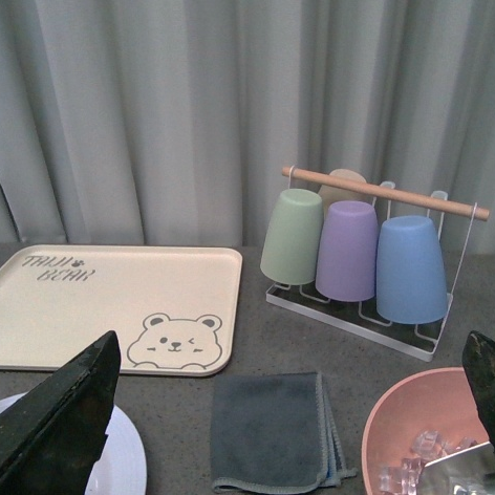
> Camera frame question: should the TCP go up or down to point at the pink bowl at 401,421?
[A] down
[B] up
A
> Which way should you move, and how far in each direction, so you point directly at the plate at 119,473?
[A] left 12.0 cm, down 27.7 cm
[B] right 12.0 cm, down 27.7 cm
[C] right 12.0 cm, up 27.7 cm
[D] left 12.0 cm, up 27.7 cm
A
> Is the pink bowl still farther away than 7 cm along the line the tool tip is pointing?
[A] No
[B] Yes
B
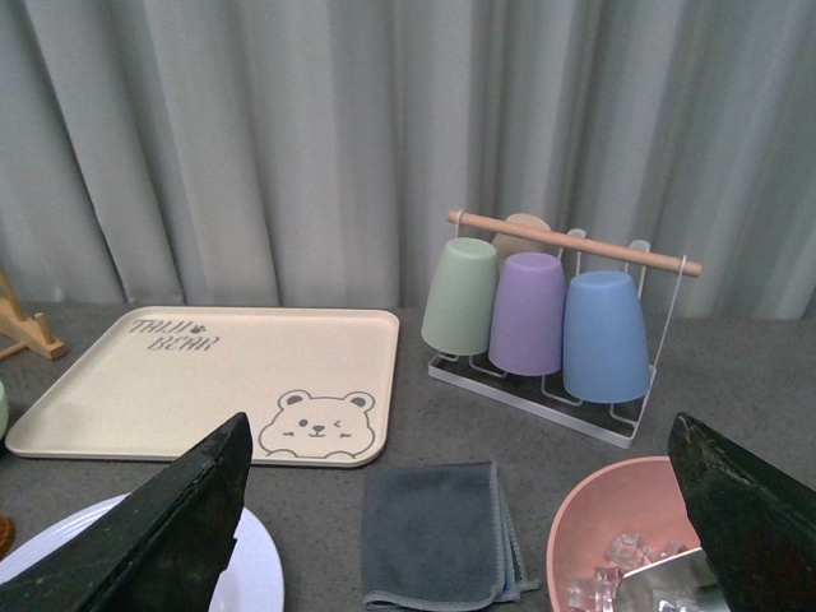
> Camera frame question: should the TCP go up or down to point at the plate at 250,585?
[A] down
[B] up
A
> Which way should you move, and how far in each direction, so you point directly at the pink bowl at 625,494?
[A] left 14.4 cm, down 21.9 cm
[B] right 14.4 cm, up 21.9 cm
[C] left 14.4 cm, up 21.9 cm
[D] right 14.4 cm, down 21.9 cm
D
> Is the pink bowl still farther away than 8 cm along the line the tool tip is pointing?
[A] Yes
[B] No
A
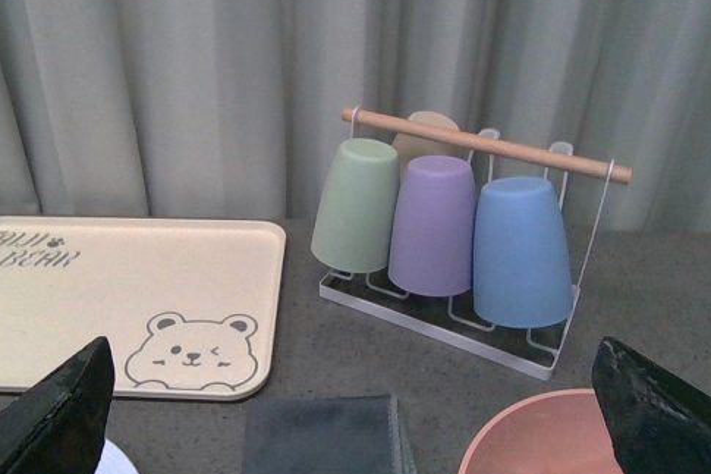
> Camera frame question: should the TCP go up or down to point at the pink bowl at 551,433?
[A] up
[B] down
B
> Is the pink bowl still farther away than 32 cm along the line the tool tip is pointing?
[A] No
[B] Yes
A
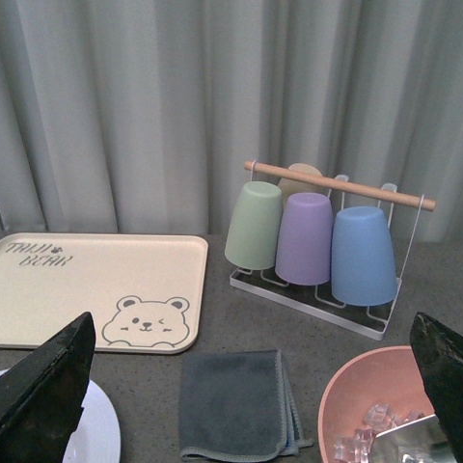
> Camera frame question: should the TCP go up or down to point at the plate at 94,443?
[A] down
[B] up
A
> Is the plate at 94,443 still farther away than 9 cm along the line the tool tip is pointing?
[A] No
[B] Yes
B
